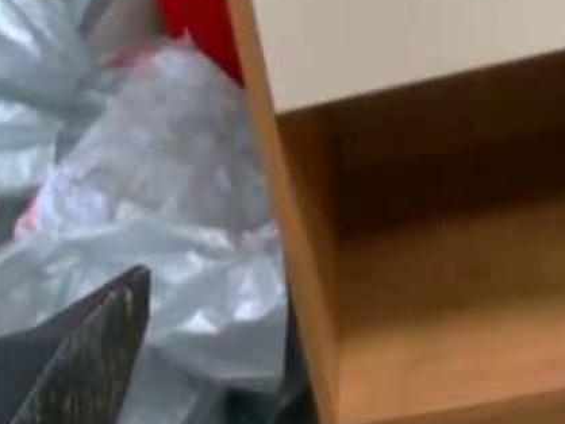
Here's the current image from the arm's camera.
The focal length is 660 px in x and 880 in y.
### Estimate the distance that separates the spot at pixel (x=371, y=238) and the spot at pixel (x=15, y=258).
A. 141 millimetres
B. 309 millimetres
B.

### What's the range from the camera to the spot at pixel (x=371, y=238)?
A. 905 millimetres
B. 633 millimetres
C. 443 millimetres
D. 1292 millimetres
B.

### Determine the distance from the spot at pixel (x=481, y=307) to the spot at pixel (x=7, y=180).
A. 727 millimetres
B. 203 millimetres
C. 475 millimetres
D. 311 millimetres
C.

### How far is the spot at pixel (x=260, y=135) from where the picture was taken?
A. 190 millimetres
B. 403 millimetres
B.

